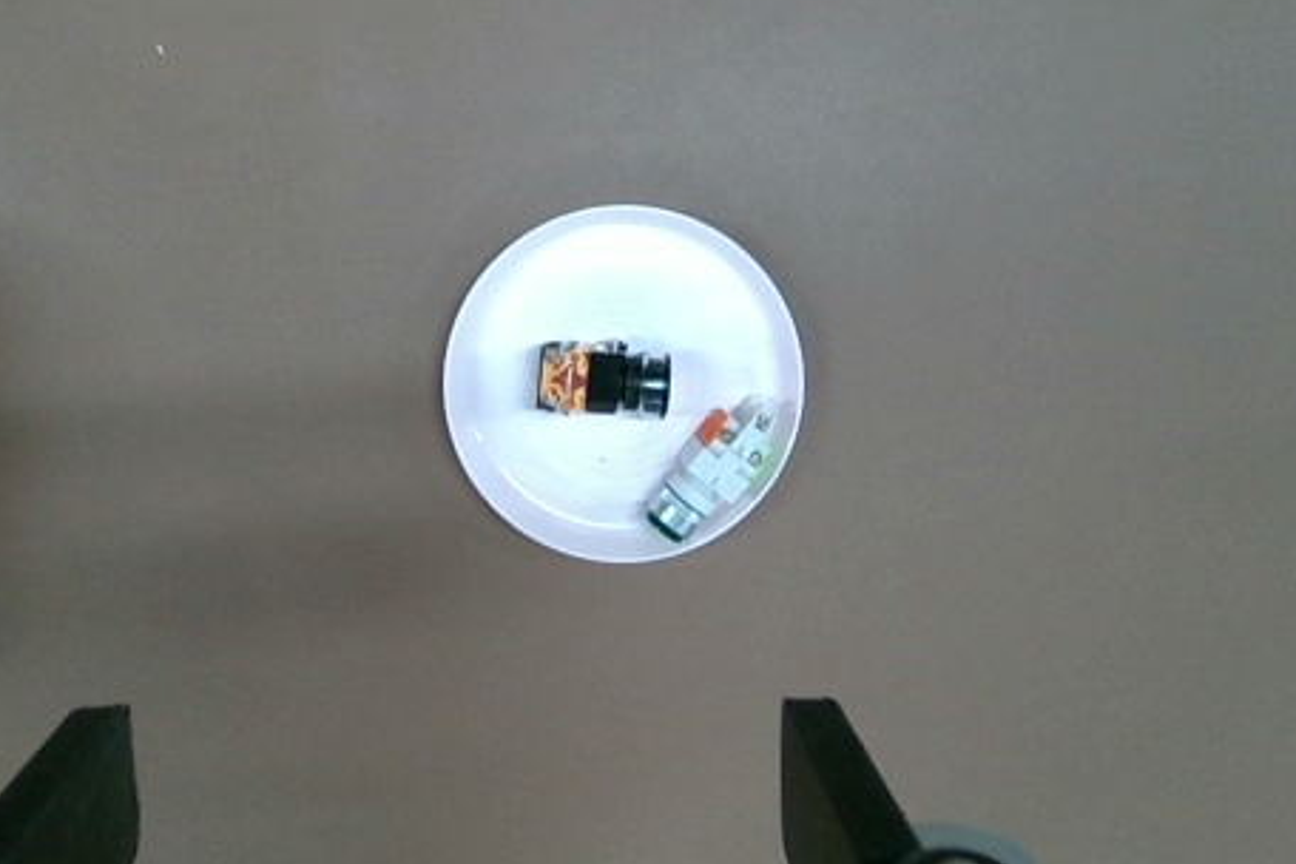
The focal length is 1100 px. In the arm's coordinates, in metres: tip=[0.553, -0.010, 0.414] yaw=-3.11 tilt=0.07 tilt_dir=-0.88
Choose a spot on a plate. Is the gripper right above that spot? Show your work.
Plate: pixel (646, 277)
Spot straight below the gripper: (533, 389)
Offset right in the picture ≈ 0.059 m
Offset up in the picture ≈ 0.057 m
Picture right, in the arm's axes = (cos(yaw), sin(yaw)) = (cos(-3.11), sin(-3.11)) = (-1.000, -0.032)
Picture up, in the arm's axes = (-sin(yaw), cos(yaw)) = (0.032, -1.000)
Move = offset right * picture right + offset up * picture up = 0.059 * (-1.000, -0.032) + 0.057 * (0.032, -1.000) = (-0.057, -0.059) m
Target = tip + move = (0.553, -0.010) + (-0.057, -0.059) = (0.496, -0.069) m
Distance to move = sqrt((-0.057)^2 + (-0.059)^2) = 0.082 m
Lined up (within 0.02 m)? 0.082 >= 0.02, so no
